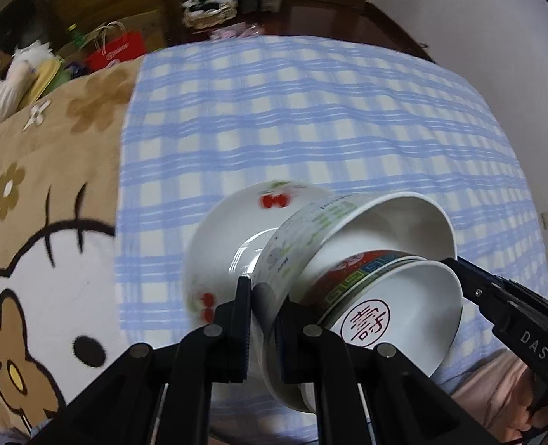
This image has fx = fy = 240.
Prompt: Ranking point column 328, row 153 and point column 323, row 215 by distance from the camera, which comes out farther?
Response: point column 328, row 153

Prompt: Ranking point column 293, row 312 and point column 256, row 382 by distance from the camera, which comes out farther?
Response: point column 256, row 382

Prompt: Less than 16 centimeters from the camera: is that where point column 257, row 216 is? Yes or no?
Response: no

